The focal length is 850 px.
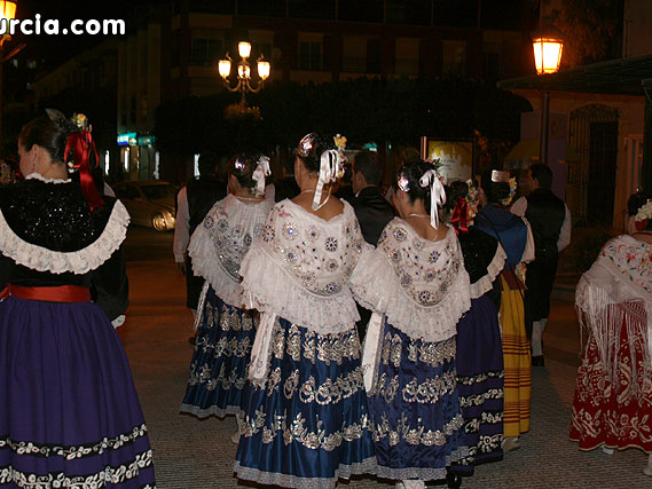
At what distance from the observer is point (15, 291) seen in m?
3.99

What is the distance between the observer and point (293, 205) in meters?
4.66

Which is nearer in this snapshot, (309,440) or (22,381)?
(22,381)

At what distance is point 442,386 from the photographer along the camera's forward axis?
16.6 ft

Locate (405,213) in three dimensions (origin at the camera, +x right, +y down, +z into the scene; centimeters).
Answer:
(48, -19, 509)

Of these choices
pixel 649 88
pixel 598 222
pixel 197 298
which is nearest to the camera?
pixel 197 298

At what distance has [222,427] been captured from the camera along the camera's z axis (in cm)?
663

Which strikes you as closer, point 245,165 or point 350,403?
point 350,403

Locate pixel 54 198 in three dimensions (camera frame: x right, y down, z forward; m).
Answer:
(-1.28, -0.22, 3.98)

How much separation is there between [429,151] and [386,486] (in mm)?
10408

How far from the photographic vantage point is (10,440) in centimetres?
384

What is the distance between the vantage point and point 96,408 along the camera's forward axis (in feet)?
12.9

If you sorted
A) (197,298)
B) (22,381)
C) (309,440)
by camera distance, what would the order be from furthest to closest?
(197,298)
(309,440)
(22,381)

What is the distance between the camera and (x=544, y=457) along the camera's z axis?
6.10m

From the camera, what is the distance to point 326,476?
15.0 ft

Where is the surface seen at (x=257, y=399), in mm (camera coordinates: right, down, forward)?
(-384, 865, 4724)

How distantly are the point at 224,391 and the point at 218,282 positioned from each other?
0.84m

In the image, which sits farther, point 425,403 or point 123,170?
point 123,170

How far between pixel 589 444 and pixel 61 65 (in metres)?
76.8

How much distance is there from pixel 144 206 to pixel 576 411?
20102 millimetres

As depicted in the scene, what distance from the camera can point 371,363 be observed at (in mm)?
5064

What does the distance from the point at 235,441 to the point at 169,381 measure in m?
1.95

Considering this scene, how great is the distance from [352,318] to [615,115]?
1769cm
